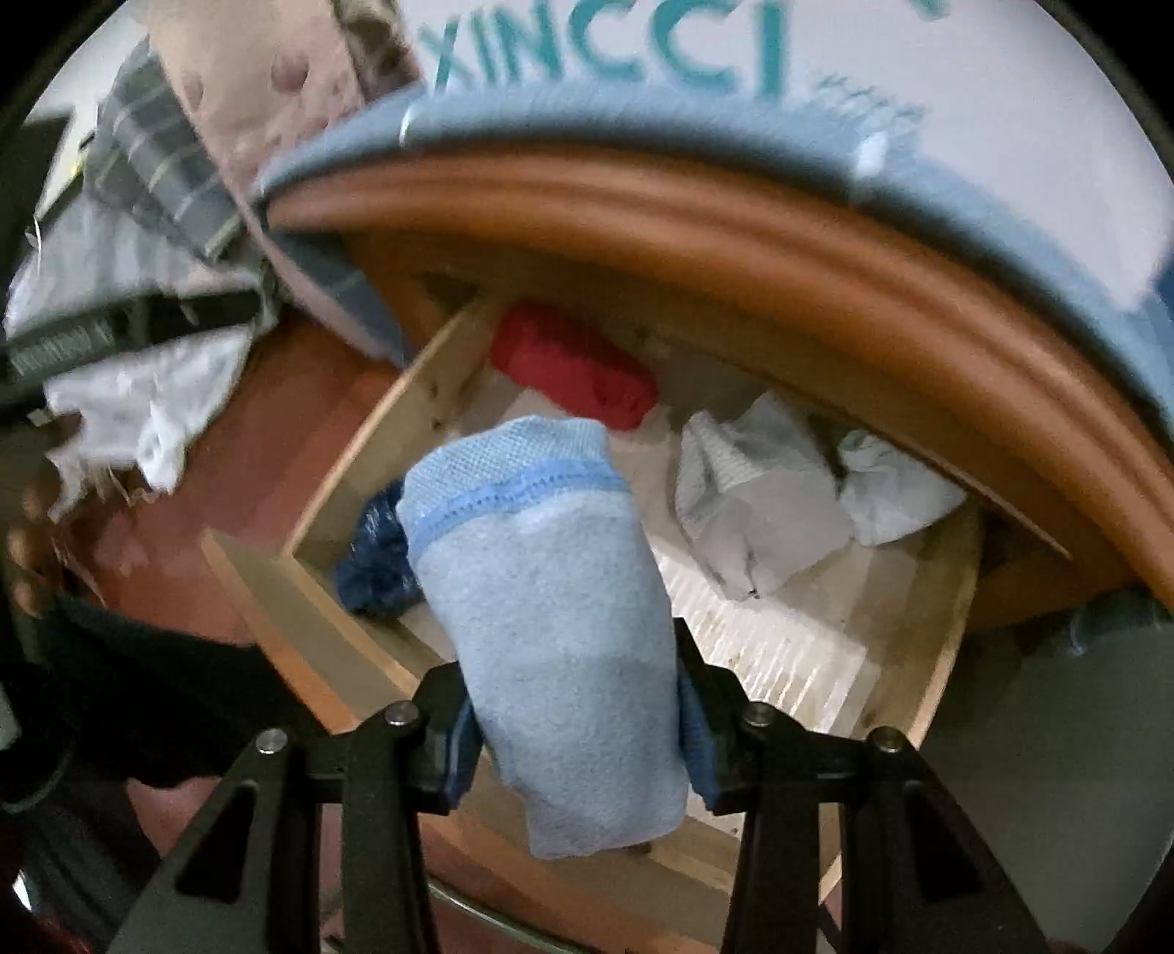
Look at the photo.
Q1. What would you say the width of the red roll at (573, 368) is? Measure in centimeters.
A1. 5.7 cm

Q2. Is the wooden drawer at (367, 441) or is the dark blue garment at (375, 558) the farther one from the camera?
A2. the wooden drawer

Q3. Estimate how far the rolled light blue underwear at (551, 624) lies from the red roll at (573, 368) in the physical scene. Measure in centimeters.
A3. 21.9 cm

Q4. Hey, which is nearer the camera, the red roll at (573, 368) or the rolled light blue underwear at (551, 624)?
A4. the rolled light blue underwear

